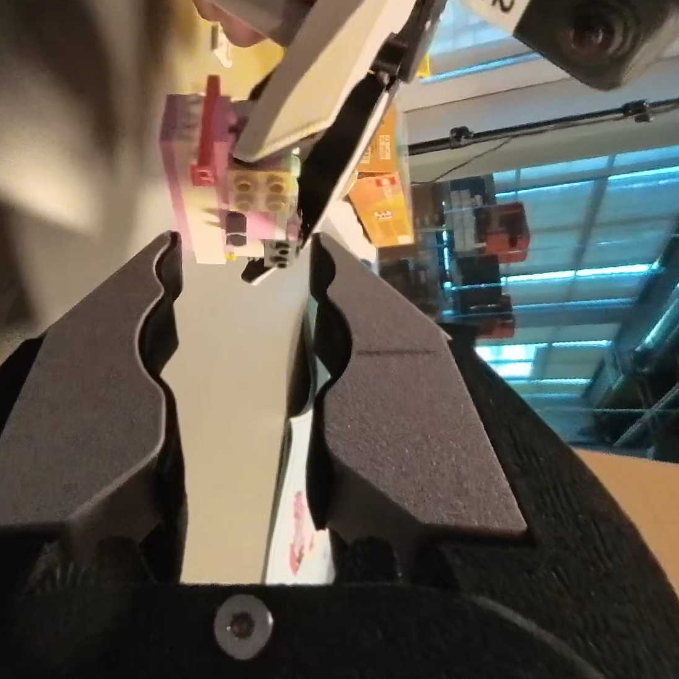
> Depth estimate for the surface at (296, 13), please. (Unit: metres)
0.129 metres.
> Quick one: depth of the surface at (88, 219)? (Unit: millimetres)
139 millimetres.
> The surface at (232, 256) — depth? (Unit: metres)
0.145 metres.
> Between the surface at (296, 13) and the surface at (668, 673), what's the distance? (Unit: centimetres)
14.7 centimetres.
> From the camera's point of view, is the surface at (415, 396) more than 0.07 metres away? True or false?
True.
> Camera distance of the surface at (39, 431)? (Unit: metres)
0.071 metres.
